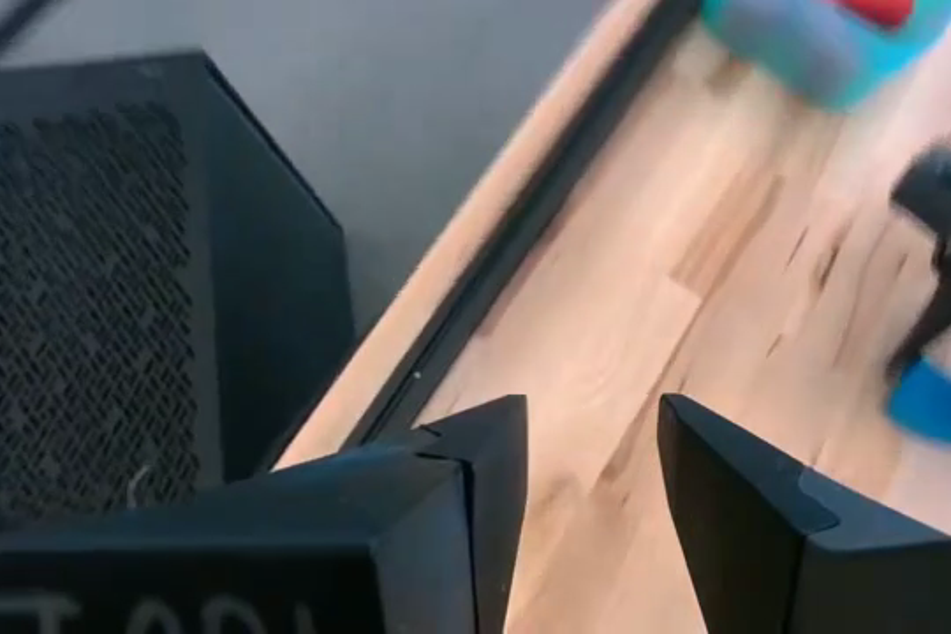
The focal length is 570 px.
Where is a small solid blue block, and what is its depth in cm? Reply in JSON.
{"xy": [932, 405], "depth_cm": 29.0}
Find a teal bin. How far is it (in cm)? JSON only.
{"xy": [835, 55], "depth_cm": 31.1}
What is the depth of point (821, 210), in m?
0.329
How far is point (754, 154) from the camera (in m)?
0.336
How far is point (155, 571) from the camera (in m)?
0.035
